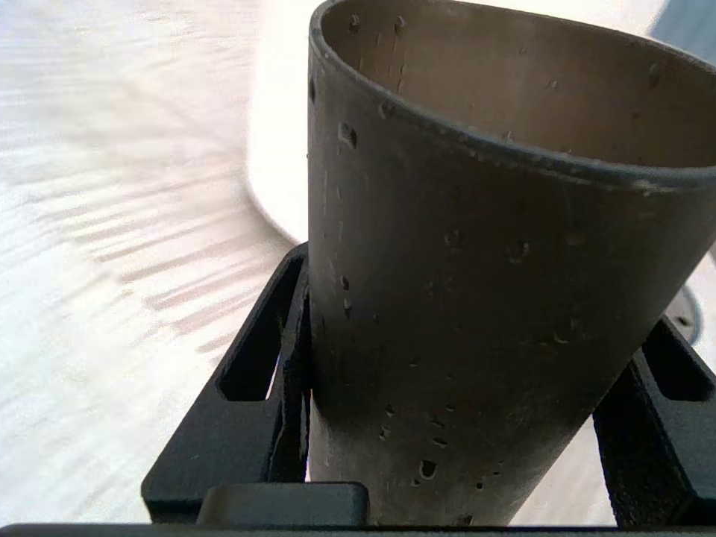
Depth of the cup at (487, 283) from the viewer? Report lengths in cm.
5.6 cm
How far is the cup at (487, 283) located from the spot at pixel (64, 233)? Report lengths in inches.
11.7 in
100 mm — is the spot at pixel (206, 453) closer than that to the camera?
yes
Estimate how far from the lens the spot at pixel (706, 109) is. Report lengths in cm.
7.7 cm
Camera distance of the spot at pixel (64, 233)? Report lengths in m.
0.289 m
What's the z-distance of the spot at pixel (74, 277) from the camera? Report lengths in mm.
266 mm
